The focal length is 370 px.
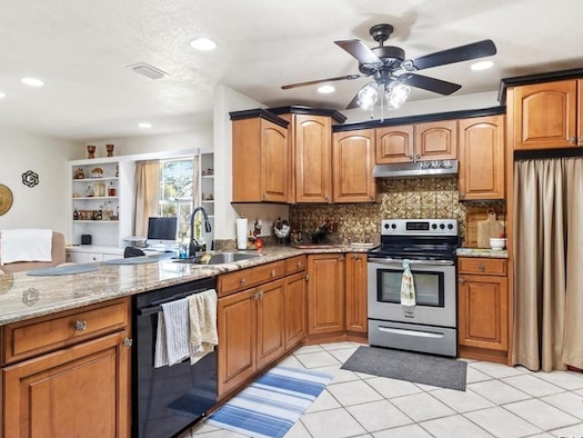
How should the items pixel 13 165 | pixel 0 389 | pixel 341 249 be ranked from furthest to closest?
pixel 13 165 → pixel 341 249 → pixel 0 389

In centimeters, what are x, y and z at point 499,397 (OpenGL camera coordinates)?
(144, -124, -261)

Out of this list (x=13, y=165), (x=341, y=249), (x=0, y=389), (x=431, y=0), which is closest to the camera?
(x=0, y=389)

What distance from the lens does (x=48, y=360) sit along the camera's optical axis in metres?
1.41

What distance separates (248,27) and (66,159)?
16.8 ft

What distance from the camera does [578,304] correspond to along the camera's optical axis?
2.98 meters

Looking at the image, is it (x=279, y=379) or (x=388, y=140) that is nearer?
(x=279, y=379)

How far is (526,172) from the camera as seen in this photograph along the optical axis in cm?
314

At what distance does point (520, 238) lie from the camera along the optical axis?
10.3ft

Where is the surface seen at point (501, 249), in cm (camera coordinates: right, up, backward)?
(191, -28, -343)

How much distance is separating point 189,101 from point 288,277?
2.26 meters

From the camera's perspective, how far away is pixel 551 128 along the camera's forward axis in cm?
302

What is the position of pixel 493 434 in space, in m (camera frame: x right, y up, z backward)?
(1.16, -1.24, -2.17)

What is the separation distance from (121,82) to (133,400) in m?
2.85

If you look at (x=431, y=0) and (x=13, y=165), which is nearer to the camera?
(x=431, y=0)

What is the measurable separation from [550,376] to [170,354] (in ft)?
9.57

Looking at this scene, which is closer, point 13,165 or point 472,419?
point 472,419

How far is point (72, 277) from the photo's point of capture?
204 centimetres

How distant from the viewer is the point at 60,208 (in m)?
6.06

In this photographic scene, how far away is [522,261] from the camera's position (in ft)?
10.3

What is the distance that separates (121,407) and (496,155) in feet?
11.5

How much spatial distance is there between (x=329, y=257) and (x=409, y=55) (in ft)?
6.25

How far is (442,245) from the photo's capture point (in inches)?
149
